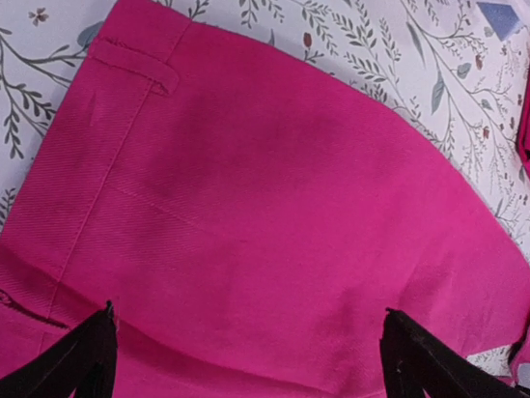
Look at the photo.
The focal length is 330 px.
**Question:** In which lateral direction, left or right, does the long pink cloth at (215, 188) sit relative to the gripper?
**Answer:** Compared with the jaws, the long pink cloth at (215, 188) is off to the left.

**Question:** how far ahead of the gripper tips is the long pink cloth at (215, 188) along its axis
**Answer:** The forward distance from the fingertips along the gripper's pointing direction to the long pink cloth at (215, 188) is 90 mm.

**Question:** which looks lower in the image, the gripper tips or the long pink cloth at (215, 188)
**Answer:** In the image, the gripper tips appear lower than the long pink cloth at (215, 188).

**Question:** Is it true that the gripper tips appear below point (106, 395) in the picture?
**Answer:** No.

